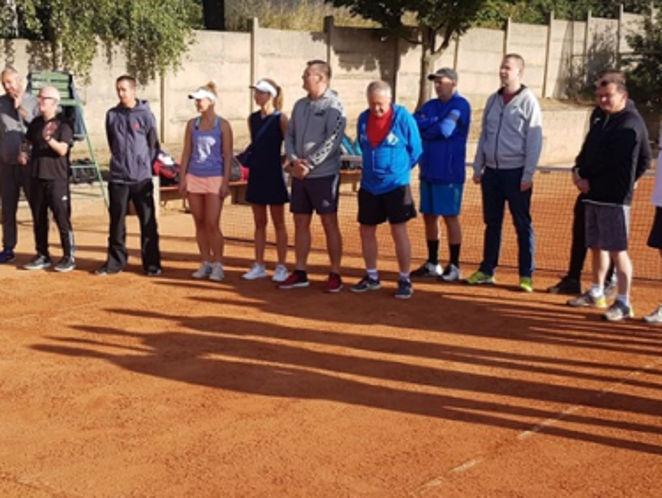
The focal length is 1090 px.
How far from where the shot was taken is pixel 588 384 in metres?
7.20

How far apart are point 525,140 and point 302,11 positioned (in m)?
20.8

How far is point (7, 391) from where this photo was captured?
22.8ft

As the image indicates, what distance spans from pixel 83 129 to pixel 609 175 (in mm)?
10532

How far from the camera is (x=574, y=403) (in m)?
6.76

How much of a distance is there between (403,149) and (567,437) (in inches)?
166

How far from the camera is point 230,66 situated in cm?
2198

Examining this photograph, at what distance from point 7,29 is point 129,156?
809 centimetres

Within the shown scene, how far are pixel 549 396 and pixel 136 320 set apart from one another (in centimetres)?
372

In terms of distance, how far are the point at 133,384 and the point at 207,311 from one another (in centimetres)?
231

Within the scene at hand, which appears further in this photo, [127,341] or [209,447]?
[127,341]

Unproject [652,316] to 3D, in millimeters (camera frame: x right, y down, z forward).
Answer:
(2602, 553, 8849)

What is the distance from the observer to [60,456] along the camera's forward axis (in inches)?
224

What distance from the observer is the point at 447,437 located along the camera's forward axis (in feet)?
19.9

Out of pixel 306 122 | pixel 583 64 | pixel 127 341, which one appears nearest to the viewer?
pixel 127 341

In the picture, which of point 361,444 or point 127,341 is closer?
point 361,444

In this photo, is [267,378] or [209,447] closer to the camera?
[209,447]

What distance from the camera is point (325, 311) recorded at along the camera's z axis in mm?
9332

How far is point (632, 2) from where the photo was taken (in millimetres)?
33165

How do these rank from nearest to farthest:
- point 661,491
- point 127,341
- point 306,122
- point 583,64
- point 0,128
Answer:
point 661,491
point 127,341
point 306,122
point 0,128
point 583,64

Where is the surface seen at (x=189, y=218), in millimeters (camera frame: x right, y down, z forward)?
(-2018, -438, 15538)

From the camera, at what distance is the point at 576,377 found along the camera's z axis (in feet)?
24.2

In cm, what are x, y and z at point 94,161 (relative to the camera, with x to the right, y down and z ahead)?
(-356, -131, 1635)
